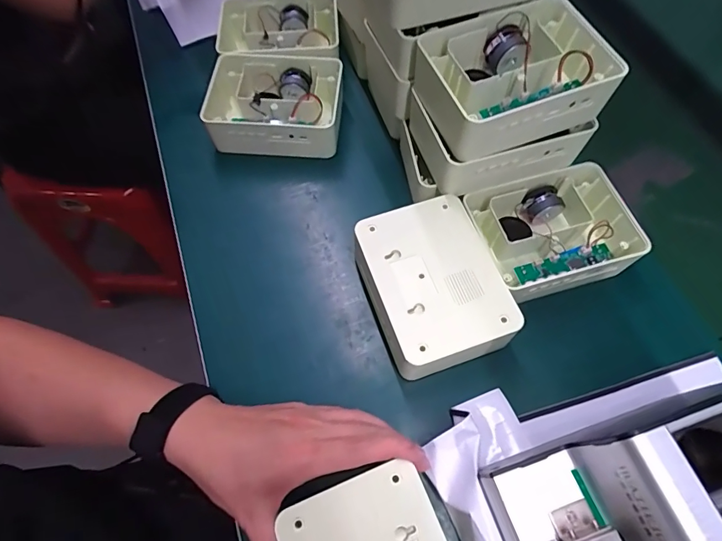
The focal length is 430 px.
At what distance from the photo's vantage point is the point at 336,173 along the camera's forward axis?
0.482 m

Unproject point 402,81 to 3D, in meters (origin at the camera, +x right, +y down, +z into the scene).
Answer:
(0.038, -0.175, 0.395)

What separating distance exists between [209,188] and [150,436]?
11.25 inches

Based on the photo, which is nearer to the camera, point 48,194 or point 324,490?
point 324,490

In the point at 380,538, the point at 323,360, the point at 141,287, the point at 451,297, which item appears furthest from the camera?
the point at 141,287

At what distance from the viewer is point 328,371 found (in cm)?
38.2

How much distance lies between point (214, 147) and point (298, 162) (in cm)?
9.5

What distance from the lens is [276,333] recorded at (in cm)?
40.6

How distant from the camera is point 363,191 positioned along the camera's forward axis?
0.465 meters

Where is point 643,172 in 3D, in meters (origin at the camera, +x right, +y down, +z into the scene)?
(0.312, -0.109, 0.473)

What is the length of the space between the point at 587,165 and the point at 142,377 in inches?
17.24

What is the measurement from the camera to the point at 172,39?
57.7 centimetres

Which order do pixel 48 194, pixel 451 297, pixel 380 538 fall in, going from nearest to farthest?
pixel 380 538 → pixel 451 297 → pixel 48 194

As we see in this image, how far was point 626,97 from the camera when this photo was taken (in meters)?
0.570

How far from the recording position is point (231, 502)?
29.1cm

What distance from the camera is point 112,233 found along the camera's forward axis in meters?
0.968

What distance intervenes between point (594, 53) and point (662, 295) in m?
0.237

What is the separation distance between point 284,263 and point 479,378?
21.5cm

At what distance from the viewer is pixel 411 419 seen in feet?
1.209

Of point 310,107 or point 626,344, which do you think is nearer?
point 626,344

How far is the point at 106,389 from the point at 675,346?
479mm

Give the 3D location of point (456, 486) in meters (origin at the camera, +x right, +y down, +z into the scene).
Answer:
(0.070, 0.159, 0.314)

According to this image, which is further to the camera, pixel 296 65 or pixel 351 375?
pixel 296 65
